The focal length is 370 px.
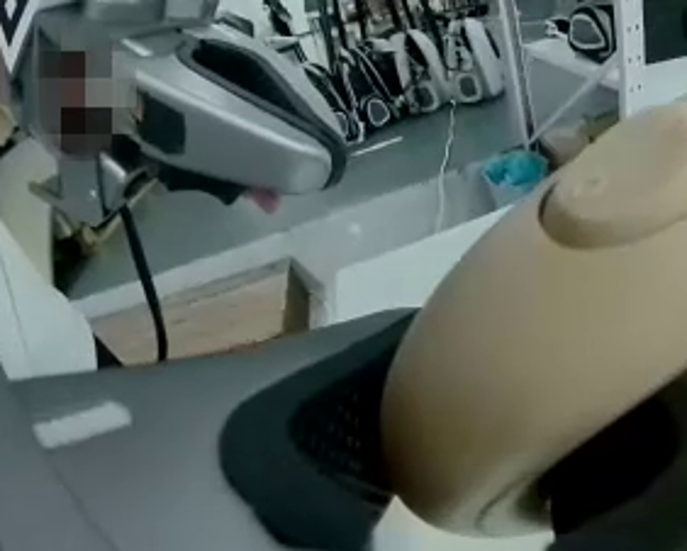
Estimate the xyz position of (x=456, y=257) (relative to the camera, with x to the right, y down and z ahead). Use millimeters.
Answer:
(91, -12, 302)

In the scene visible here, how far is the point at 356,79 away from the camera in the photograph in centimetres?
161.3

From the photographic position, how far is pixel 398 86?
5.318ft

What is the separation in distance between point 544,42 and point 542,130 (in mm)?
298

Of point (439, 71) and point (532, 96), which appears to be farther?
point (439, 71)

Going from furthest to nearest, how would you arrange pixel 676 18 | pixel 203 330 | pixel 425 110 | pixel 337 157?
pixel 425 110
pixel 203 330
pixel 676 18
pixel 337 157

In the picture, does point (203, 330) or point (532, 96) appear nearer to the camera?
point (532, 96)

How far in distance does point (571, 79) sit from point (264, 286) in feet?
3.81

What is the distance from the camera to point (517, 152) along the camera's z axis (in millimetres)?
1159

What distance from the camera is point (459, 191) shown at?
4.122 feet

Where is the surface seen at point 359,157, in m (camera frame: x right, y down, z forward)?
(0.052, -0.508, 1.611)

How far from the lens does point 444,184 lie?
1.25 meters

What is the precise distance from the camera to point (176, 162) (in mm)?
151

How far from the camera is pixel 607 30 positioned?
53.6 centimetres

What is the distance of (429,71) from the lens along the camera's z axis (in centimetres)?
156.0

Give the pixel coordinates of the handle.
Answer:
(668,252)

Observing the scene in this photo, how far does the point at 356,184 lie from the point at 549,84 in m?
0.83

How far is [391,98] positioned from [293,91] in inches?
65.73
